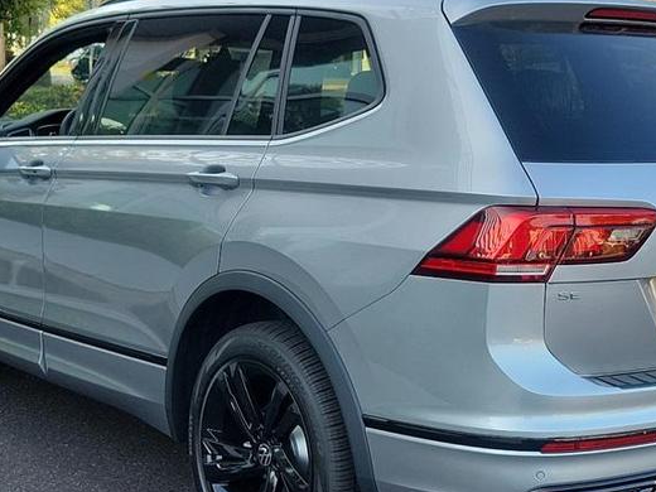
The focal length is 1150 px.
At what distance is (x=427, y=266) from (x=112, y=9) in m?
2.18

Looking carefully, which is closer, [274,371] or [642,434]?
[642,434]

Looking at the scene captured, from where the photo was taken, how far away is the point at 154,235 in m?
3.88

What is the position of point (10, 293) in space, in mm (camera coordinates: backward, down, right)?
(-4709, 192, -1284)

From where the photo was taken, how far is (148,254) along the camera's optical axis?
390cm

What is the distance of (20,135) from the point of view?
509 cm

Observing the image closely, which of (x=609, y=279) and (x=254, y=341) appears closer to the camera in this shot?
(x=609, y=279)

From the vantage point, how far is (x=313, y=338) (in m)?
3.22

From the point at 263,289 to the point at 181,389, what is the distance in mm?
661

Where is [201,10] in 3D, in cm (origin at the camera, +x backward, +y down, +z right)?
(-411, -83, -45)

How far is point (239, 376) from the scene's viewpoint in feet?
11.6

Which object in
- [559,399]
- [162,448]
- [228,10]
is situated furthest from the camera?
[162,448]

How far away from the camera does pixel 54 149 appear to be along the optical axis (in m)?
4.53

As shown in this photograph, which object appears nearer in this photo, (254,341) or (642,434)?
(642,434)

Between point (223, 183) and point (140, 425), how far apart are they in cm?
194

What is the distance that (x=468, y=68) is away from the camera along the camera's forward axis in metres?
3.09

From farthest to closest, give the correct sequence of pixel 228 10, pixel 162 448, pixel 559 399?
pixel 162 448 → pixel 228 10 → pixel 559 399

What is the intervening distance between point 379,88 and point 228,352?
93 centimetres

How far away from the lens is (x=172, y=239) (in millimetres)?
3792

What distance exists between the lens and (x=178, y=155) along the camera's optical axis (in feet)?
12.7

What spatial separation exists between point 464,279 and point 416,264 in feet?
0.50

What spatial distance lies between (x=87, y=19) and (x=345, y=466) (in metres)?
2.31

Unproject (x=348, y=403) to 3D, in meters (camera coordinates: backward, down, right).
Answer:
(-3.12, 0.43, 0.06)
